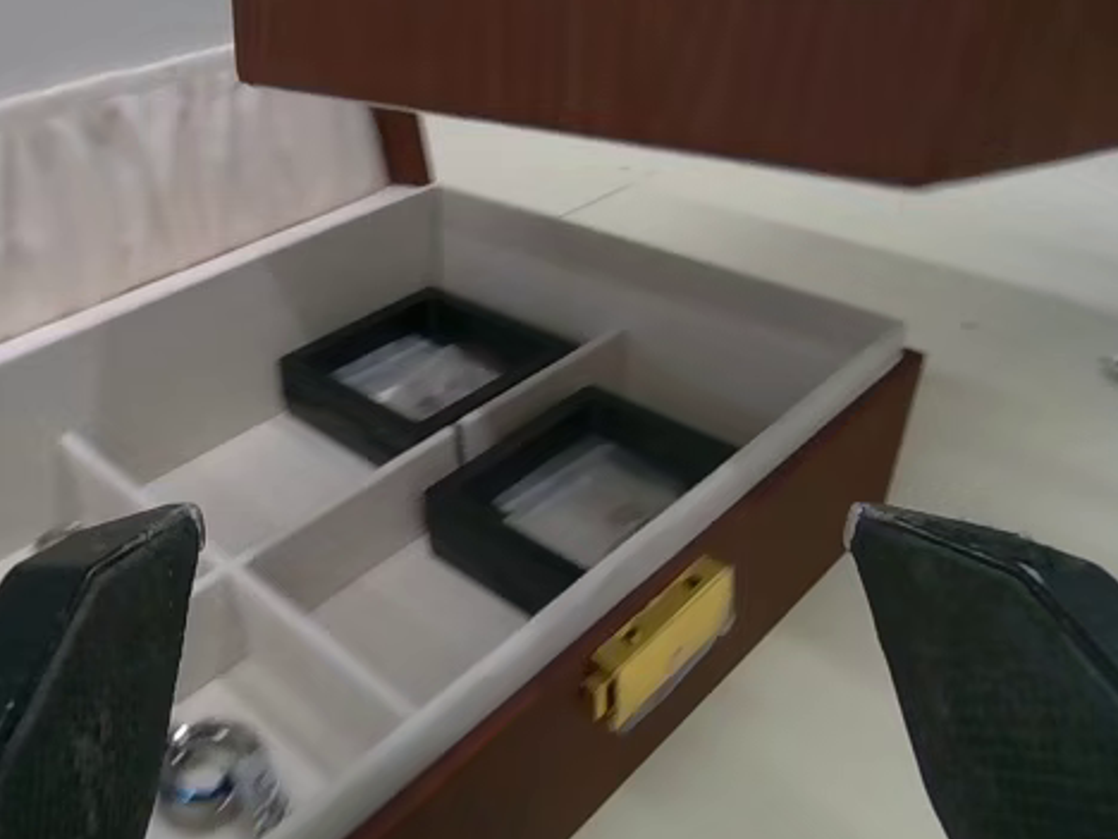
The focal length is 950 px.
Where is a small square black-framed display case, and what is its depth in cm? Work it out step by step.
Position in the image: (510, 347)
Edge pixels: (307, 422), (512, 320)
Span in pixels = √((512 − 307)² + (422 − 320)²) = 229 px
True span ≈ 7.5 cm
Distance from the camera = focal length × true span ÷ span in pixels = 950 × 7.5 ÷ 229 = 31.1 cm
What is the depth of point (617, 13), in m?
0.140
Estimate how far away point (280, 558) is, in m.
0.224
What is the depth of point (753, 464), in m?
0.189
